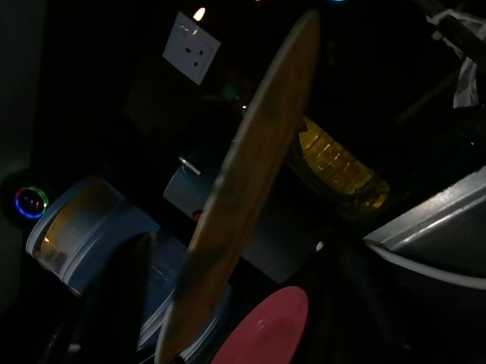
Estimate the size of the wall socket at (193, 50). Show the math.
Actual size ≈ 7.9 cm
Edges: (171, 34), (209, 63)
Size in the image = √((209 − 171)² + (63 − 34)²) = 48 px
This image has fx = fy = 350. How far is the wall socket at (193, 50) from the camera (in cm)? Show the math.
Depth = focal length × actual size / size in the image = 350 × 7.9 / 48 = 57.6 cm
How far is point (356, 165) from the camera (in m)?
0.46
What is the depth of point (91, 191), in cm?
70.1
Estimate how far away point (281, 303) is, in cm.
46.2
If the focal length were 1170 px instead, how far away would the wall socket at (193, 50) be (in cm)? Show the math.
Depth = focal length × actual size / size in the image = 1170 × 7.9 / 48 = 192.6 cm
